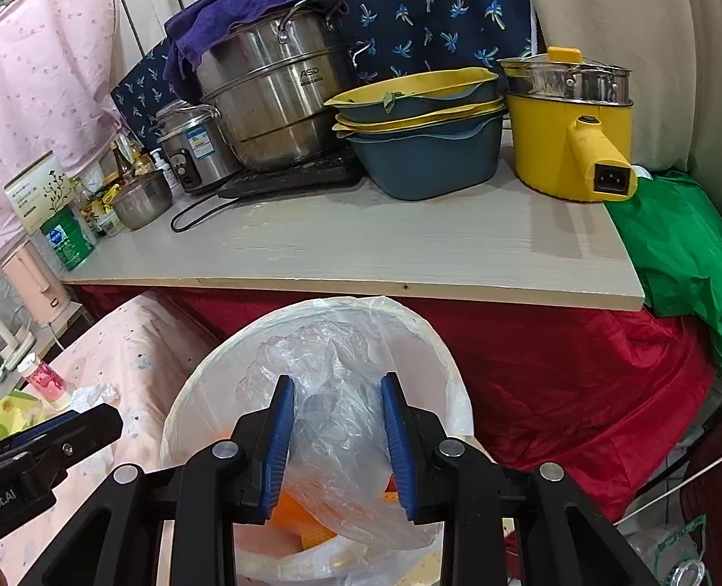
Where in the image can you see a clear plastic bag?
(336, 410)

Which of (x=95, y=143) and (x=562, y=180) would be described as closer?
(x=562, y=180)

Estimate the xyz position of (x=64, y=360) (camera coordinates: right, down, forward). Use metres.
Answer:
(-0.520, 0.116, 0.413)

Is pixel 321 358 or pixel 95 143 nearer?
pixel 321 358

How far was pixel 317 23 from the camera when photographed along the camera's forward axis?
1.283 ft

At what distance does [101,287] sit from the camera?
27.50 inches

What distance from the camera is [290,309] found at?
320 mm

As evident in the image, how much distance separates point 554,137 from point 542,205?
0.08m

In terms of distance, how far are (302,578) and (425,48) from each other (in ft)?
2.85

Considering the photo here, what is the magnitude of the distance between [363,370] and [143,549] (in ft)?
0.35

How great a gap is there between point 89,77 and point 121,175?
0.46m

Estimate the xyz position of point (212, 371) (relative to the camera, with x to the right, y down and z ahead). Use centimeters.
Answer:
(-14.2, 7.5, 29.4)

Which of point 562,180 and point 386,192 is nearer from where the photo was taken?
point 562,180

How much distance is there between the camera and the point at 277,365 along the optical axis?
13.5 cm

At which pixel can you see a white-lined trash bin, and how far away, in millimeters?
[450,372], 216 millimeters

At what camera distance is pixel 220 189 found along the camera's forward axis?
575mm

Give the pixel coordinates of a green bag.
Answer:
[685, 257]

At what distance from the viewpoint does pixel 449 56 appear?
537mm

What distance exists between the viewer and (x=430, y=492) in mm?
66

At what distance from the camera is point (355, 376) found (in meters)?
0.14
